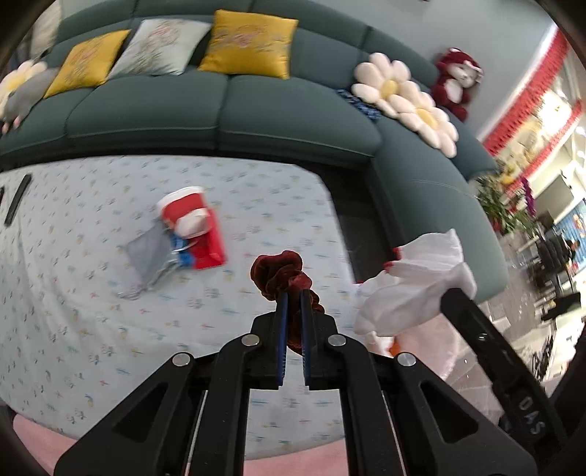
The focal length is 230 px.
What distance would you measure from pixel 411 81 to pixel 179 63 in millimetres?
1360

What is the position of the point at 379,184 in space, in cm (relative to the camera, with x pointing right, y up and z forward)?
(36.3, 22.6, 89.1)

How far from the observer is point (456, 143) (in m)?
1.122

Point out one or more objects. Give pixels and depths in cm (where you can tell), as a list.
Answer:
- flowered tablecloth (91, 329)
- dark red velvet scrunchie (278, 269): 13.5 cm
- grey cloth (150, 253): 30.4 cm
- pink rug (36, 446)
- red packet (210, 243): 31.1 cm

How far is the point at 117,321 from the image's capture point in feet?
0.773

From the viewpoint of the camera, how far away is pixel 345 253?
428 millimetres

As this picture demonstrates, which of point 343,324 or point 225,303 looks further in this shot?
point 343,324

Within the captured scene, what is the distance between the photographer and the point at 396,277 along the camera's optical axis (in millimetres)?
140

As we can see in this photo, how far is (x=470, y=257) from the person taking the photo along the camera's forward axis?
0.650 m

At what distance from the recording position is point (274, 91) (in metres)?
0.803

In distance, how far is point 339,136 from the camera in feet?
2.790

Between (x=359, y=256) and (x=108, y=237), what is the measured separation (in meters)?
0.954

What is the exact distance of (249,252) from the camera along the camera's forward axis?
36.7cm

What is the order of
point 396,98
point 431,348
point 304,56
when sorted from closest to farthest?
point 431,348, point 304,56, point 396,98

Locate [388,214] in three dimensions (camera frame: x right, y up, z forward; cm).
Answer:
(37.7, 9.6, 84.7)

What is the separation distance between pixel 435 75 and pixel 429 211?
1364 mm

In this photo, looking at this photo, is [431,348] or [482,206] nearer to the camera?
[431,348]

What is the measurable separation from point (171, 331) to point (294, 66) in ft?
4.182
